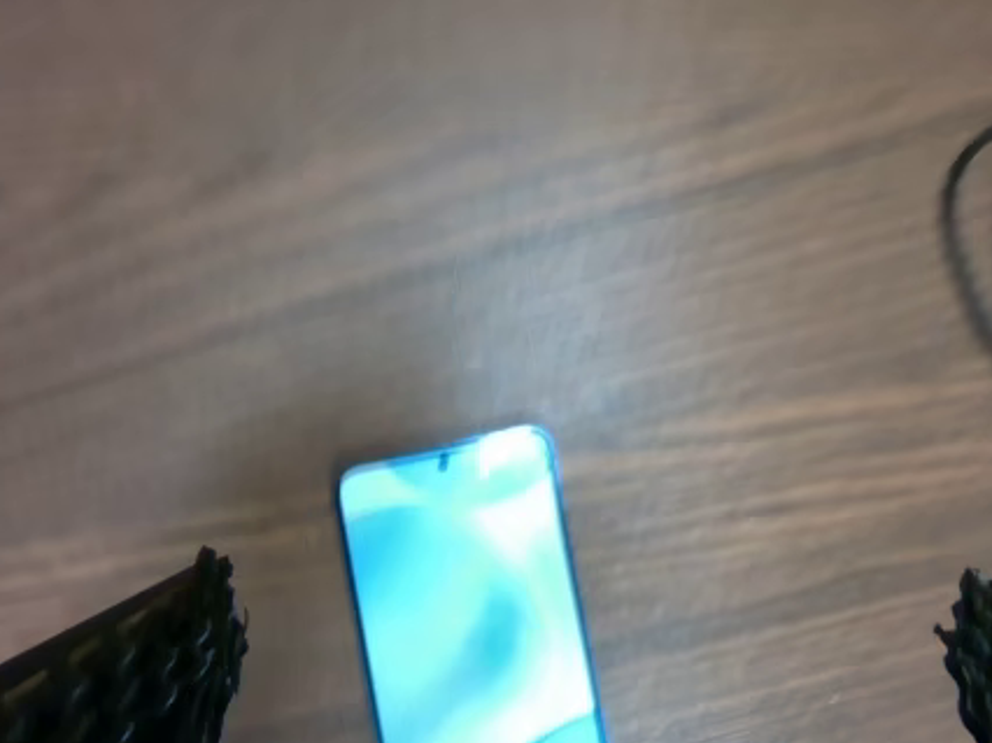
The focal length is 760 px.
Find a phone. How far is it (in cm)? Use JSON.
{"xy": [452, 511], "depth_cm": 26.5}
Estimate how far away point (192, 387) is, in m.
0.255
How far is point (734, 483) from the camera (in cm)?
29.2
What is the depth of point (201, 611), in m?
0.088
